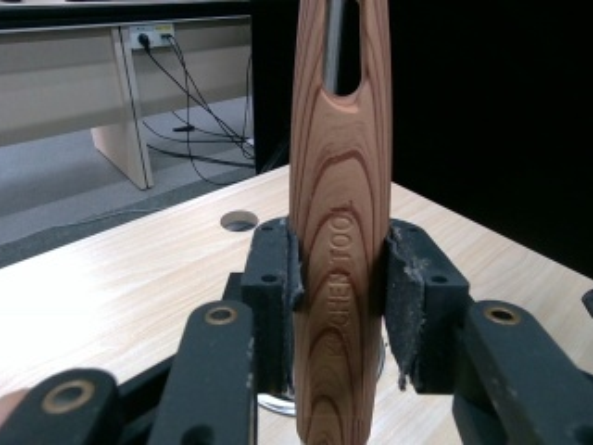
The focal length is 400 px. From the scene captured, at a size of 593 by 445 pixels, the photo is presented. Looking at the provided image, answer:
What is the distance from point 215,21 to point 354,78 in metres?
1.82

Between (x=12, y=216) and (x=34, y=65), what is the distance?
641mm

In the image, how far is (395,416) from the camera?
32.2cm

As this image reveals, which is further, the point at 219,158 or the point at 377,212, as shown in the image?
the point at 219,158

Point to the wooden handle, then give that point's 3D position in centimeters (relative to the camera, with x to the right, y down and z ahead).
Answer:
(340, 269), at (1.0, 1.1, 9.6)

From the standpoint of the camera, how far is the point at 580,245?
957mm

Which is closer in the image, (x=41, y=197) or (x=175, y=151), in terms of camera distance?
(x=41, y=197)

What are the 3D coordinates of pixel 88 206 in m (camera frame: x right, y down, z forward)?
(-0.891, -0.067, 1.734)

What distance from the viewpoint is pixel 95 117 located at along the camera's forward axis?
5.186ft

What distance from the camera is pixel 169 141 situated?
227.5cm

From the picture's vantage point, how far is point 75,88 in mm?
1484

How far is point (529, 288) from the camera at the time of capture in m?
0.46

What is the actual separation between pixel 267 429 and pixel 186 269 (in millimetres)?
202

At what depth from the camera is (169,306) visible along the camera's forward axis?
40.1cm

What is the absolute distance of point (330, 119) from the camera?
0.09m

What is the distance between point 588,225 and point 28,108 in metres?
1.75

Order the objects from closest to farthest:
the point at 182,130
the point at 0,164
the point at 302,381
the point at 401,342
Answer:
the point at 401,342
the point at 302,381
the point at 0,164
the point at 182,130

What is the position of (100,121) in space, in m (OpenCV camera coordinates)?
(-0.773, -0.400, 1.603)
